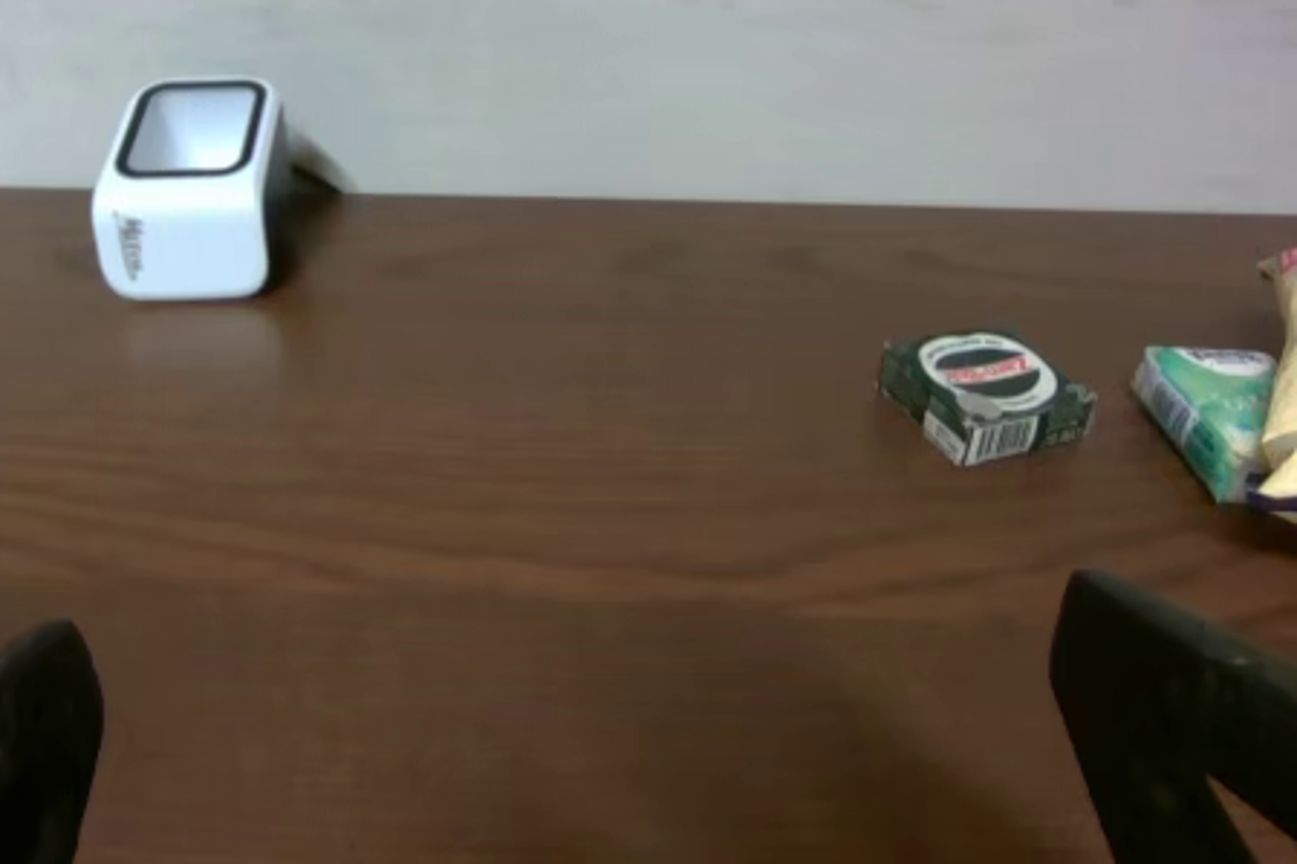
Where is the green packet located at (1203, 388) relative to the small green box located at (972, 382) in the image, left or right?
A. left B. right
B
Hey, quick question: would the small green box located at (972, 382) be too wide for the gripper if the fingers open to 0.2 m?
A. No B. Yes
A
